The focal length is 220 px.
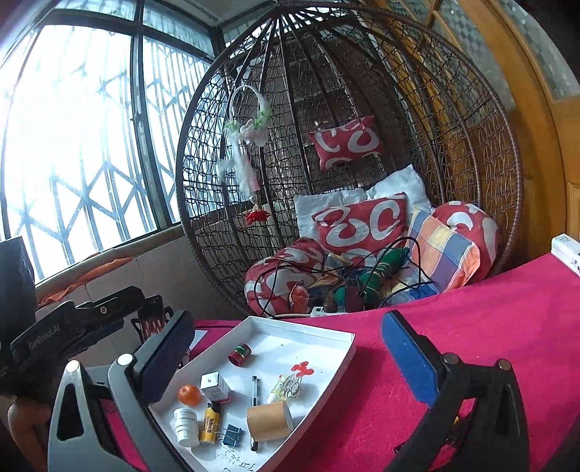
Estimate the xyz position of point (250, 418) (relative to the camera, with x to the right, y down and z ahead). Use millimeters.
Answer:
(-45, 208, 208)

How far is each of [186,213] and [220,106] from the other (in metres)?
0.411

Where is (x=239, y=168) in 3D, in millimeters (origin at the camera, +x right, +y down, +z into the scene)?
(-147, -237, 650)

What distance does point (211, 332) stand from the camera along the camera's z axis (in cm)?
51.8

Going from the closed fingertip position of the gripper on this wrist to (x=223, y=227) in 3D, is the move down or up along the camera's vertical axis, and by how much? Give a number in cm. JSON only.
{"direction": "up", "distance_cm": 9.7}

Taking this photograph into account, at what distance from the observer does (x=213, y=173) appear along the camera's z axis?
2.423 feet

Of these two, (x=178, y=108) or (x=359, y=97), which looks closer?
(x=359, y=97)

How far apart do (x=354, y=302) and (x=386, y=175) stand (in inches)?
28.34

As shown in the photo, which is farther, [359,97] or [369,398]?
[359,97]

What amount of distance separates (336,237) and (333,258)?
3.60 inches

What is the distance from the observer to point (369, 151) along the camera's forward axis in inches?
33.14

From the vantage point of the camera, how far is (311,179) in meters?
1.013

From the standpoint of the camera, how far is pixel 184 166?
608mm

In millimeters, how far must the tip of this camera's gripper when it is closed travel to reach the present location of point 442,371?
91

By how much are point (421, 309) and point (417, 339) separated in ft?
1.162

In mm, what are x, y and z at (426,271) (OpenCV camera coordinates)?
(353, 67, 489)

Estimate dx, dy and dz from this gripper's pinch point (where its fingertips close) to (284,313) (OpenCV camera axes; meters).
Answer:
(-0.010, 0.127, 0.394)

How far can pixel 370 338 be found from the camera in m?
0.350

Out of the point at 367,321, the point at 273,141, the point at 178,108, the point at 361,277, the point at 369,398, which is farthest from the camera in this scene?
the point at 178,108

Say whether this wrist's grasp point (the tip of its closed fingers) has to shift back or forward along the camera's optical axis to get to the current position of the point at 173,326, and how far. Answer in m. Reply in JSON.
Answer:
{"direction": "back", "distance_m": 0.039}

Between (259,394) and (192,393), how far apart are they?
0.114 meters

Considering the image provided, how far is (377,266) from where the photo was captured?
0.614 meters

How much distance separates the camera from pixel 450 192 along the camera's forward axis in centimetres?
64.7

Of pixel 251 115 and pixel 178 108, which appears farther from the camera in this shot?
pixel 178 108

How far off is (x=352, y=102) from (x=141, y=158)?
3.108 ft

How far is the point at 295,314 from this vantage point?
0.513 meters

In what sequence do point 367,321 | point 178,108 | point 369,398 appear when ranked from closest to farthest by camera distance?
point 369,398, point 367,321, point 178,108
